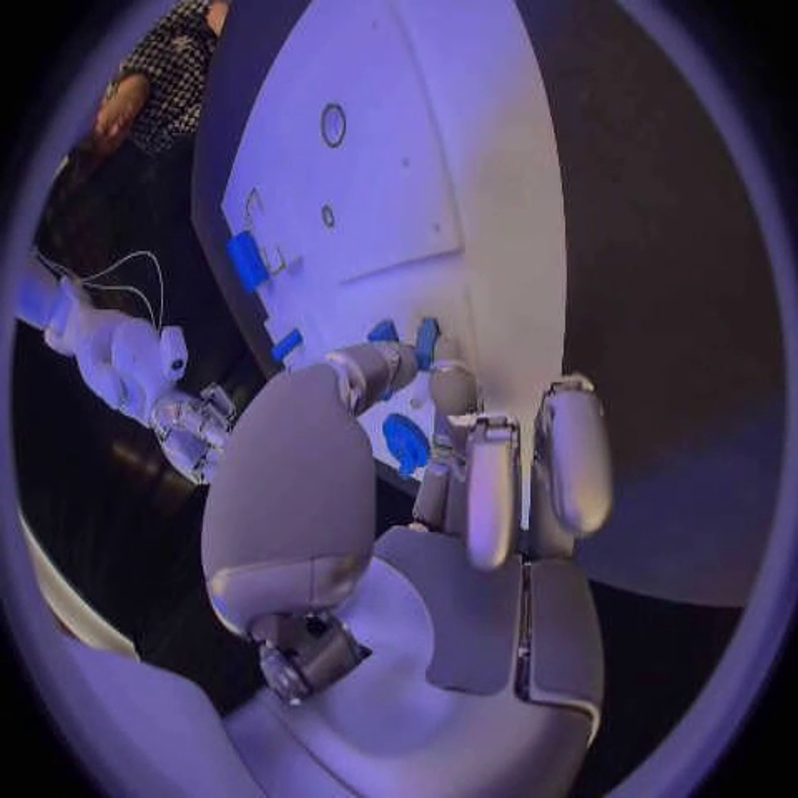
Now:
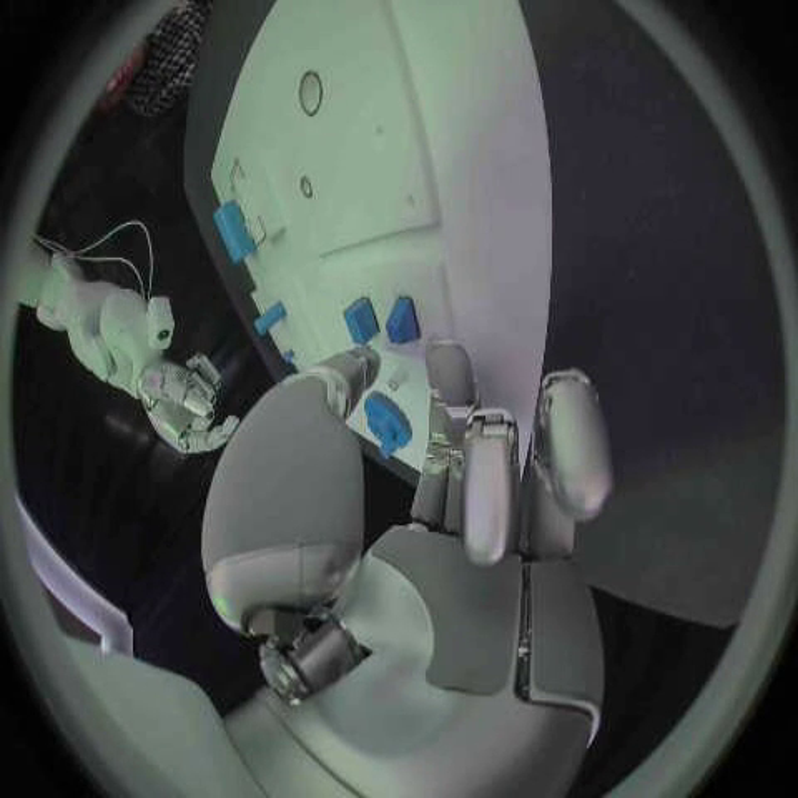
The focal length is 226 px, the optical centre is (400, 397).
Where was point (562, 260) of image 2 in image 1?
[574, 274]
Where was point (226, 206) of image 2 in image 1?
[239, 237]
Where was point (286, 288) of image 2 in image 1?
[303, 316]
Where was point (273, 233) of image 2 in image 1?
[290, 262]
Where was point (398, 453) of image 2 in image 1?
[417, 473]
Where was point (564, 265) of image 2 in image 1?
[576, 278]
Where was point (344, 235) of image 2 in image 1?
[368, 262]
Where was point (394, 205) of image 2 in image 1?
[420, 232]
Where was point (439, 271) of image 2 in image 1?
[463, 293]
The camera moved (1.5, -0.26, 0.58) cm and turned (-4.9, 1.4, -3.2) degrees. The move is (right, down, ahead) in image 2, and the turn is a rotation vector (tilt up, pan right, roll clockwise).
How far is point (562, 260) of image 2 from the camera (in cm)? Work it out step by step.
Match in image 1: (574, 274)
Lens distortion: too large to triangulate
Depth by eye ~ 7.4 cm
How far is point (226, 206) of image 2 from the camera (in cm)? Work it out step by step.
Match in image 1: (239, 237)
Lens distortion: too large to triangulate
Depth by eye ~ 17.5 cm
